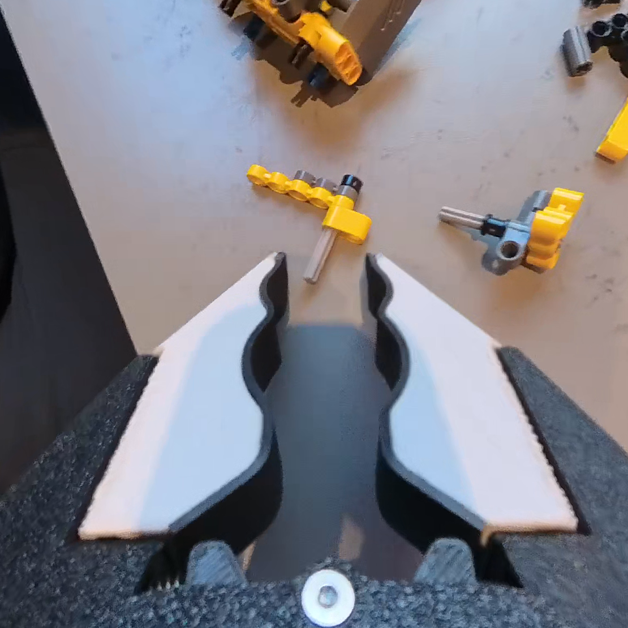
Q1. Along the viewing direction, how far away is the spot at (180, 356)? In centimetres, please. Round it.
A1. 9 cm

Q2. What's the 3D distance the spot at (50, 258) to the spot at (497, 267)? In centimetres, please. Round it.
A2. 24 cm

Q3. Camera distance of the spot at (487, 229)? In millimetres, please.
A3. 144 mm

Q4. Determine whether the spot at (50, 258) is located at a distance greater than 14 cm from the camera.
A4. yes

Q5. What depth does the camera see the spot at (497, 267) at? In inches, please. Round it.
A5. 6 in

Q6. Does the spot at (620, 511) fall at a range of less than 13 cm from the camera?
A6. yes

